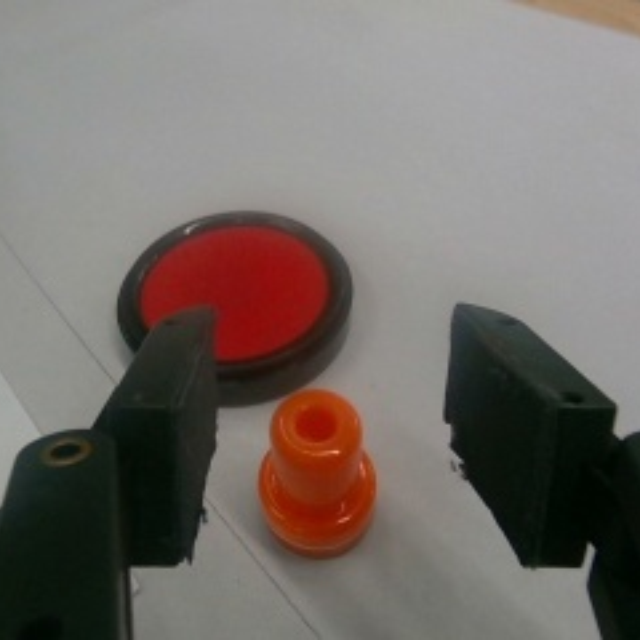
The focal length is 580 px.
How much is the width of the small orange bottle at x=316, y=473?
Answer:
0.026 metres.
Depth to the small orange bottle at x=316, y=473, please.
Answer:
0.113 metres.
